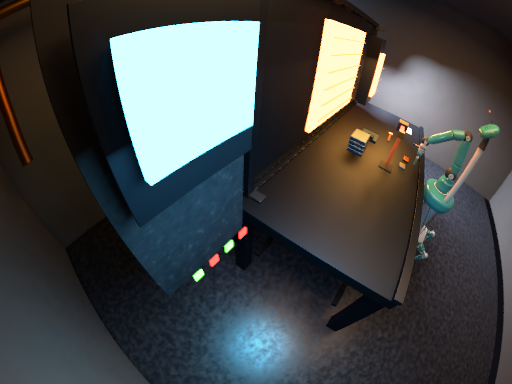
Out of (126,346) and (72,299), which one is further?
(126,346)

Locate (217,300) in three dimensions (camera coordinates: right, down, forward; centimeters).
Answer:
(-31.4, 88.6, 161.2)

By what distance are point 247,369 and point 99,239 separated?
1905 mm

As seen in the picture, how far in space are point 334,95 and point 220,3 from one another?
1.62m

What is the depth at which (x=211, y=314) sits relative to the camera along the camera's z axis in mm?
1522

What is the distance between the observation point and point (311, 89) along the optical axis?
1379 millimetres

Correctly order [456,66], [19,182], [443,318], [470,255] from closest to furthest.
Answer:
[19,182]
[443,318]
[470,255]
[456,66]

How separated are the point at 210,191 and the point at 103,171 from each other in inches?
15.47

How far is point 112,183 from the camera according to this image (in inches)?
15.72

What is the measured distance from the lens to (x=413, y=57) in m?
2.65

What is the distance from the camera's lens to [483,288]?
59.59 inches

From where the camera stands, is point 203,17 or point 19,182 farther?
point 19,182

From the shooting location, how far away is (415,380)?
1008 mm

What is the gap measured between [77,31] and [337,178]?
151.5 cm

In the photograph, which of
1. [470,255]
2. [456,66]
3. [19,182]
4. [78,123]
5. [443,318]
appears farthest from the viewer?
[456,66]

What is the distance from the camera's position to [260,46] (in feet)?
2.28

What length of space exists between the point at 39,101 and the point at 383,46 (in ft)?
12.38

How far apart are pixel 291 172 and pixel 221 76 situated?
3.697 ft

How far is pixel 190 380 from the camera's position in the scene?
111.8 centimetres

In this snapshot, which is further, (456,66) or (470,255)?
(456,66)

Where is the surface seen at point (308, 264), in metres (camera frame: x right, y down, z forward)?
(0.483, 0.667, 1.893)

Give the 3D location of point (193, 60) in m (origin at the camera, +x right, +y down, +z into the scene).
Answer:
(-0.102, -0.214, 0.301)

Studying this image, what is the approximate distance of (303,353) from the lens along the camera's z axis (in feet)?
4.34
